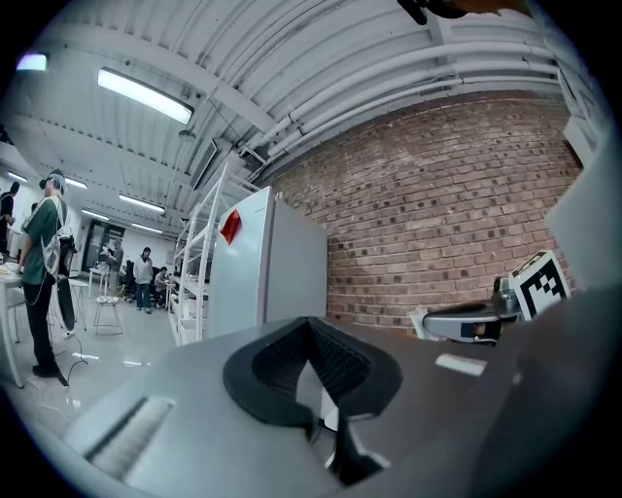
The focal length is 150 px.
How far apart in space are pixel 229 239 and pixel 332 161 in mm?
1124

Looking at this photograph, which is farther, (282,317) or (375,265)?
(375,265)

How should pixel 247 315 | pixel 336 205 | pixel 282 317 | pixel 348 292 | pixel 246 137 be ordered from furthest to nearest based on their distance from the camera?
pixel 246 137 > pixel 336 205 > pixel 348 292 > pixel 282 317 > pixel 247 315

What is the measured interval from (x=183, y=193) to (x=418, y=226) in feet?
13.78

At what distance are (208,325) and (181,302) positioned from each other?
41.21 inches

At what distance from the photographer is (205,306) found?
1243 millimetres

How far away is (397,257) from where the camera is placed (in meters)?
0.78

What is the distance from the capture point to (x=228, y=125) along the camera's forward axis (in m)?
1.42

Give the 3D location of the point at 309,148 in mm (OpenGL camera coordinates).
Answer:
(-8, 1140, -1502)

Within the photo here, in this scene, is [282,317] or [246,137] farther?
[246,137]

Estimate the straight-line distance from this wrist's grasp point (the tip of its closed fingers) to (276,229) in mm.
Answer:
539

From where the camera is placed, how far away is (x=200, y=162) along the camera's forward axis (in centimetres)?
167.0

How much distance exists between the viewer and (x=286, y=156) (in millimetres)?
1755

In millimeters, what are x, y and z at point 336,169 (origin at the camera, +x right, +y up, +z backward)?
(232, 680, -1186)

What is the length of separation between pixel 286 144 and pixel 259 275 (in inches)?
57.92

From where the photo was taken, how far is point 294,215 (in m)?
0.73

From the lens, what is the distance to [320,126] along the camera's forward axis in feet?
3.81

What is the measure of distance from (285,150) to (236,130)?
834 mm

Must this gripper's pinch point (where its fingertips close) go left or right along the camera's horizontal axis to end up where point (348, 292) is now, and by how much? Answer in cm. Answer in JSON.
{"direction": "right", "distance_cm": 23.9}

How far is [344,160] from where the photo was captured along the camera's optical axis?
1160mm

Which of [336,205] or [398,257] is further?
[336,205]

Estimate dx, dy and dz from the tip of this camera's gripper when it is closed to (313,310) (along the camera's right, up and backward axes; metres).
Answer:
(0.010, -0.301, -0.666)

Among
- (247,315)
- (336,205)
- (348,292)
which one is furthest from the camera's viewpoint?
(336,205)

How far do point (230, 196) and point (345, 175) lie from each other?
1058 mm

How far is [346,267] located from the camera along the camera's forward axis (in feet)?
3.13

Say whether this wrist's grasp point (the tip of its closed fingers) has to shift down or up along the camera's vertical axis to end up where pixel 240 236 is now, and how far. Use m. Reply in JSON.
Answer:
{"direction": "up", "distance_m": 0.100}

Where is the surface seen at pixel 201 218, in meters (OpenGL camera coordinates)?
(-1.486, 0.396, -1.725)
